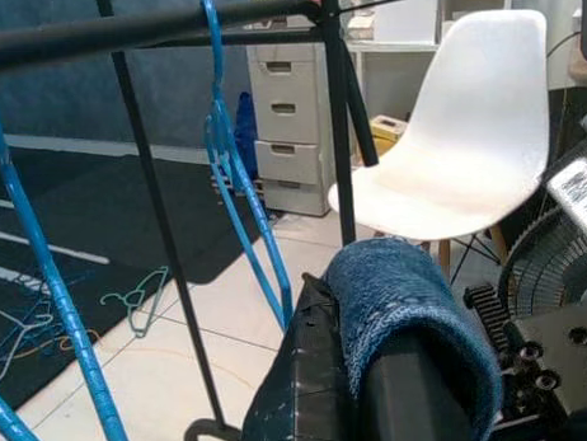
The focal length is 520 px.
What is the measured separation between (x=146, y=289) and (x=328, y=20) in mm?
1080

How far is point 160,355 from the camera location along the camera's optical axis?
48.32 inches

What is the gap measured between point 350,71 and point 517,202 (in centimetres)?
54.5

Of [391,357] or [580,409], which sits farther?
[580,409]

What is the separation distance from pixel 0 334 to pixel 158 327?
1.334 ft

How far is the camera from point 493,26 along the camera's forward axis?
1.189 meters

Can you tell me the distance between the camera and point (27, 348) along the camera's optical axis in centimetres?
125.4

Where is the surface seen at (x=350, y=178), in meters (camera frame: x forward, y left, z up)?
(0.647, -0.069, 0.052)

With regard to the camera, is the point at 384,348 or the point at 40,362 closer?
the point at 384,348

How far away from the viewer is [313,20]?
567 millimetres

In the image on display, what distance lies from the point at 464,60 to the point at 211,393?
93.4 centimetres

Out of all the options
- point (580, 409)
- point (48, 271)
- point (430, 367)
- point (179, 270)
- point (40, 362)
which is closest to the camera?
point (430, 367)

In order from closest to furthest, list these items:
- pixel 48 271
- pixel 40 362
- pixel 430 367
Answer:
pixel 430 367, pixel 48 271, pixel 40 362

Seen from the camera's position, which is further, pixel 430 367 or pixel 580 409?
pixel 580 409

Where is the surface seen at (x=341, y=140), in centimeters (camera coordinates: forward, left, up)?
(63.0, -5.7, 9.6)

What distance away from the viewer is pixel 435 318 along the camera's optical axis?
0.070 m

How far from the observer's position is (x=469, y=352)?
0.072m

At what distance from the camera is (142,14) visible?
1.003 ft

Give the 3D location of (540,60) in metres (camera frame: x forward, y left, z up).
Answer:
(1.127, -0.527, 0.342)

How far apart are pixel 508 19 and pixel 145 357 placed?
1.138 meters

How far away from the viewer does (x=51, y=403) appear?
1.112m

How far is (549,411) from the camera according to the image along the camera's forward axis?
0.137 meters

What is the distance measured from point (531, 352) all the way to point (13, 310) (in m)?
1.507
